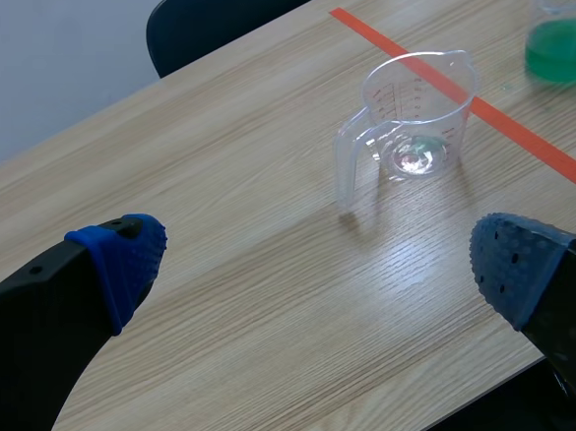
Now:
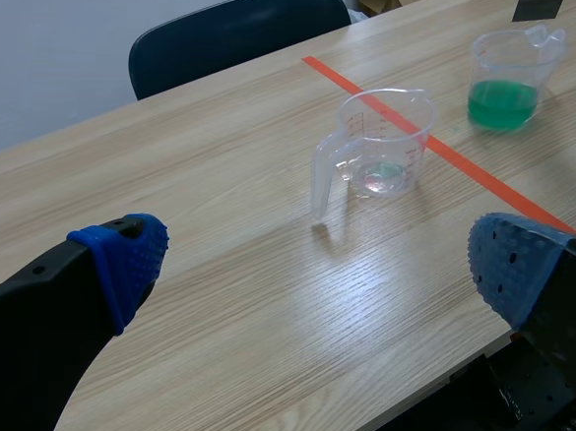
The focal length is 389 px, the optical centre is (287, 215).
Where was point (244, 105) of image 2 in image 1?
[267, 75]
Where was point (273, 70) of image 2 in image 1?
[298, 29]
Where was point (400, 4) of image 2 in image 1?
out of view
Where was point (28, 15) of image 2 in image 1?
out of view
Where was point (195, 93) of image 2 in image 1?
[216, 66]
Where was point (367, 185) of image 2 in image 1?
[401, 165]
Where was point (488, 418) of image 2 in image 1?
[545, 409]
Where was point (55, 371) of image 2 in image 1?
on the gripper
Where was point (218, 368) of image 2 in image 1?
[242, 378]
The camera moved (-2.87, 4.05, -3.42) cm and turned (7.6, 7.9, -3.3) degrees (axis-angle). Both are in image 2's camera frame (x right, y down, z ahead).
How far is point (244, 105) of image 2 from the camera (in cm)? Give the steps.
Match in image 1: (267, 75)
Lens distortion: small
Without the rotation = (267, 75) rotated by (-7.6, -7.9, 3.3) degrees = (221, 127)
Shift in x = 221 - 244 = -23 px
Pixels from centre = 221 - 287 = -66 px
Depth = (focal length * move right - pixels from centre * move ahead) / shift = (389 * (-2.87) - (-66) * (-3.42)) / (-23) = (-1116.43 - 225.72) / (-23) = -1342.15 / (-23) = 58.4 cm
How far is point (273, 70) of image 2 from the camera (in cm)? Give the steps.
Match in image 1: (298, 29)
Lens distortion: small
Without the rotation = (298, 29) rotated by (-7.6, -7.9, 3.3) degrees = (254, 88)
Shift in x = 254 - 273 = -19 px
Pixels from centre = 254 - 287 = -33 px
Depth = (focal length * move right - pixels from centre * move ahead) / shift = (389 * (-2.87) - (-33) * (-3.42)) / (-19) = (-1116.43 - 112.86) / (-19) = -1229.29 / (-19) = 64.7 cm
